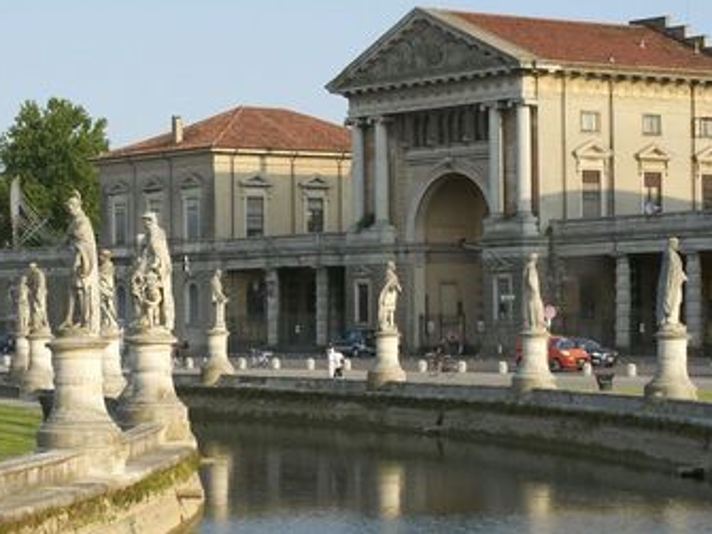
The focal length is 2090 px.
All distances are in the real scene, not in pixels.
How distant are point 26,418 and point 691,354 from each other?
131 feet

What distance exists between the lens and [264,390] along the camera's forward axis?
54433 millimetres

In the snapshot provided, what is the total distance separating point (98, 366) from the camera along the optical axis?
27104 millimetres

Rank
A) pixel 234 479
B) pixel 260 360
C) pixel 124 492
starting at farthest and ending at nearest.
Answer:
1. pixel 260 360
2. pixel 234 479
3. pixel 124 492

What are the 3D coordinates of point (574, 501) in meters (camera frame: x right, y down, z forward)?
(3.34, 3.58, 32.15)

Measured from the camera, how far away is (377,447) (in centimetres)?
4471

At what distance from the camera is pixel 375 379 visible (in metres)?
50.5

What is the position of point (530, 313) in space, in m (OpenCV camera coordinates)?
(3.69, 0.99, 44.58)

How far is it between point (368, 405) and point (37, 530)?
2918cm

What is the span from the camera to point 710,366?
65.9 metres

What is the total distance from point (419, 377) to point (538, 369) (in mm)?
7833

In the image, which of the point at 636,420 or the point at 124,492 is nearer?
the point at 124,492

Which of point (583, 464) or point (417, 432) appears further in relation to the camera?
point (417, 432)

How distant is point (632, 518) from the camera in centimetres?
2946

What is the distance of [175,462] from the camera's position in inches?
1149

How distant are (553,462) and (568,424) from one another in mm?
1869

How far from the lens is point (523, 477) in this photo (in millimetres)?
36686

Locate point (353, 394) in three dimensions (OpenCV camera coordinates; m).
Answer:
(-0.06, 3.11, 50.91)

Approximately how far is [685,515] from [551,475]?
7411 millimetres

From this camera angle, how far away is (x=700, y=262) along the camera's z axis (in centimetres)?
7722

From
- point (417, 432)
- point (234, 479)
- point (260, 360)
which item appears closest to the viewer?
point (234, 479)

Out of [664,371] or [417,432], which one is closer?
[664,371]

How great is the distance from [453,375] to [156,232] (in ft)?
68.2
